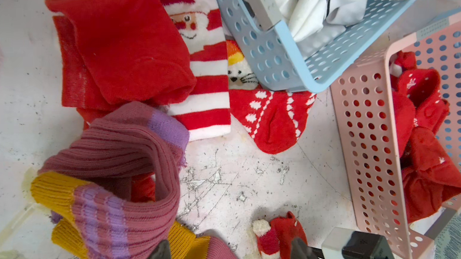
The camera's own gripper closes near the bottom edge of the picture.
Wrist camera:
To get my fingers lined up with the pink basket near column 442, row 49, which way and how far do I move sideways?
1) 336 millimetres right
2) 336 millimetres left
1

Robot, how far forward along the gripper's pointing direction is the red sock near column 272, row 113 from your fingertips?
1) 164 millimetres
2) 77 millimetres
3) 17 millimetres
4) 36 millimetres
1

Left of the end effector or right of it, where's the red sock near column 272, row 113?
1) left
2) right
2

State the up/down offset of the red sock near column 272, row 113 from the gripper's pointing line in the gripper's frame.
3 millimetres up

